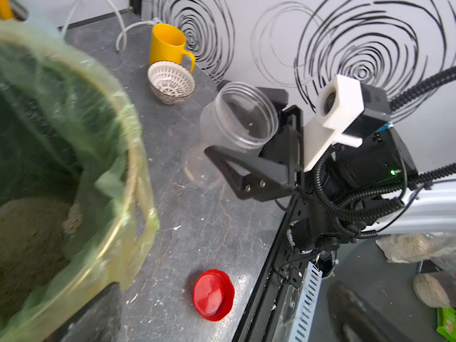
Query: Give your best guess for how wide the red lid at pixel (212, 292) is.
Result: It's about 7.1 centimetres across.
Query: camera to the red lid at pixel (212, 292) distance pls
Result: It's roughly 38.6 centimetres from the lens.
